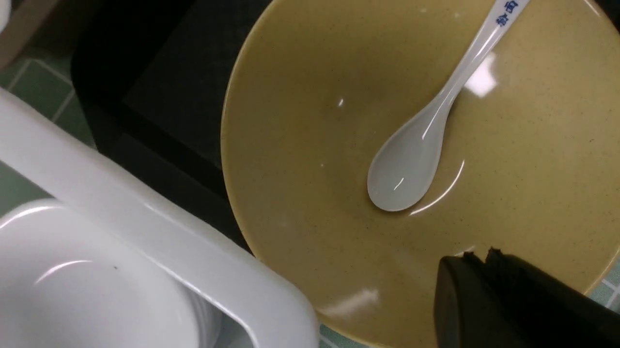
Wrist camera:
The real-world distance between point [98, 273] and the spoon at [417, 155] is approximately 200 millimeters.
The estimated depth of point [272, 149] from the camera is 256 millimeters.
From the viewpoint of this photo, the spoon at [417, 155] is 288 millimeters away.
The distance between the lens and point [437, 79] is 278 millimeters.
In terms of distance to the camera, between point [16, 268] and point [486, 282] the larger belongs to point [16, 268].
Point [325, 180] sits 277 millimeters from the camera.
